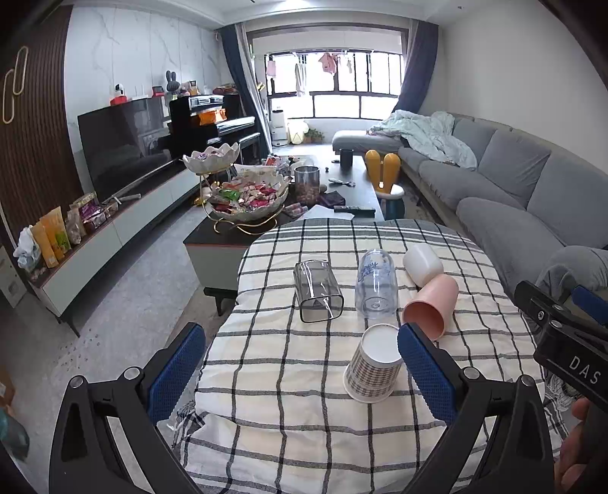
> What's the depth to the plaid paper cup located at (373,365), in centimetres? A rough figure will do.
21 centimetres
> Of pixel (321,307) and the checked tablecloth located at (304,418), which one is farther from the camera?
Pixel (321,307)
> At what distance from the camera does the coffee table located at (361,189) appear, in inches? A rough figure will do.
41 inches
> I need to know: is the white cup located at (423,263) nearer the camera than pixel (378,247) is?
Yes
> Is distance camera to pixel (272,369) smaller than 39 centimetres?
Yes
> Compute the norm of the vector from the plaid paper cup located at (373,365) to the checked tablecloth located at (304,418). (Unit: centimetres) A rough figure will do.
11 centimetres
